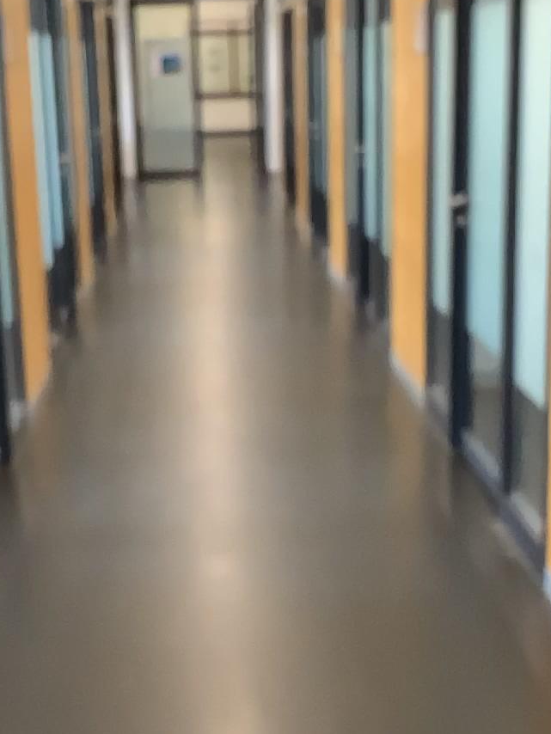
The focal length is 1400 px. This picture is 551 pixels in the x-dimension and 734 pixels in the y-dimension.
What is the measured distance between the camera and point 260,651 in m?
3.77

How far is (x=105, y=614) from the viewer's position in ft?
13.3

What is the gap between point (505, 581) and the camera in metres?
4.26

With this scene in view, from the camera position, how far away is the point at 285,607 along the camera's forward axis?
4069mm

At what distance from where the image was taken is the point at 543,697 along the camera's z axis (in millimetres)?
3492
